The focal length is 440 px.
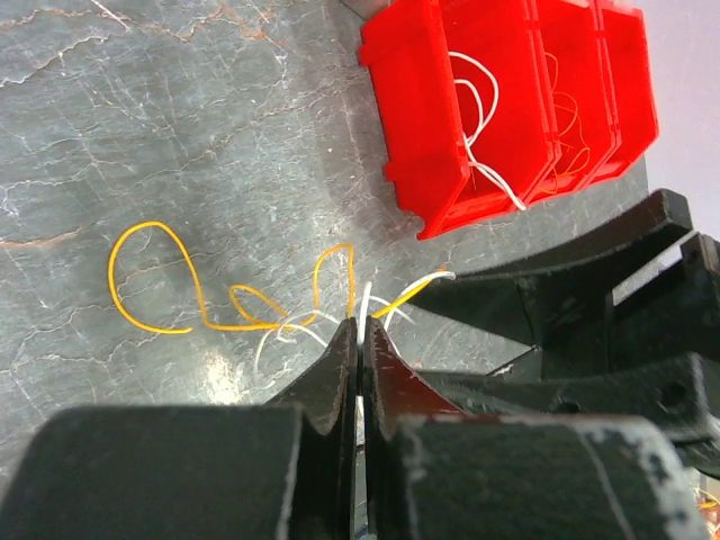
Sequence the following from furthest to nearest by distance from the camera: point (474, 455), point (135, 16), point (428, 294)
1. point (135, 16)
2. point (428, 294)
3. point (474, 455)

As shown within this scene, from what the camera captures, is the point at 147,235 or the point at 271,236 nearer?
the point at 147,235

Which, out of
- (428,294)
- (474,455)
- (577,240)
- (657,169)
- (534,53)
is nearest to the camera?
(474,455)

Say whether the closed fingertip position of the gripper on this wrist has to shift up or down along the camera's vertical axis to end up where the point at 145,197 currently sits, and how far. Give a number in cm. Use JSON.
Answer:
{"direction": "up", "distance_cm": 6.0}

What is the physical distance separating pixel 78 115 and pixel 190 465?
255 millimetres

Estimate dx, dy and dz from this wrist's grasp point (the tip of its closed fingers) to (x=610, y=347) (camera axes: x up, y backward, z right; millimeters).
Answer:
(-12, -31, 102)

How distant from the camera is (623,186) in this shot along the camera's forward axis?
0.620 m

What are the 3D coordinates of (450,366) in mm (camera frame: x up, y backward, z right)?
(-84, -390, 74)

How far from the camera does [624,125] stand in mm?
516

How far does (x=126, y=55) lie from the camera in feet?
0.787

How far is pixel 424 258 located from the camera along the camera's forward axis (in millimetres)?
374

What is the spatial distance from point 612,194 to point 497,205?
12.50 inches

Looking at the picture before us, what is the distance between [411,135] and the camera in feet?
1.058

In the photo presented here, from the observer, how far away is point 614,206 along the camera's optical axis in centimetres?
60.0

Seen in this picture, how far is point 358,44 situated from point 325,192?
0.123 meters

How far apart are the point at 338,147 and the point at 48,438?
1.013 feet

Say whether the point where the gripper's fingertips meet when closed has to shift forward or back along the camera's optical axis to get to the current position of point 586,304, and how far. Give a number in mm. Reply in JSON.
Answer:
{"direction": "forward", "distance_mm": 48}

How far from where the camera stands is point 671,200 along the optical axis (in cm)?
16.2

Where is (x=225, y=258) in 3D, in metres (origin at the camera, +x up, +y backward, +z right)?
(0.008, -0.270, -0.087)

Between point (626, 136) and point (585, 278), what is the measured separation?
0.429m

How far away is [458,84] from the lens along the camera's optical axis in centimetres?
38.5

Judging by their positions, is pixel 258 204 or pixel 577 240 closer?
pixel 577 240

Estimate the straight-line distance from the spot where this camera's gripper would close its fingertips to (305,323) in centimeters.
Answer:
16.0

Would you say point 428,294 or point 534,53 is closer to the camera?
point 428,294

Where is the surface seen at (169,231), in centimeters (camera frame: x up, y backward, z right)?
(2.3, -25.1, -11.3)

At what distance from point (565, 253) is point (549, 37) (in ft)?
1.136

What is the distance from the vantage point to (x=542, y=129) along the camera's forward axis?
13.87 inches
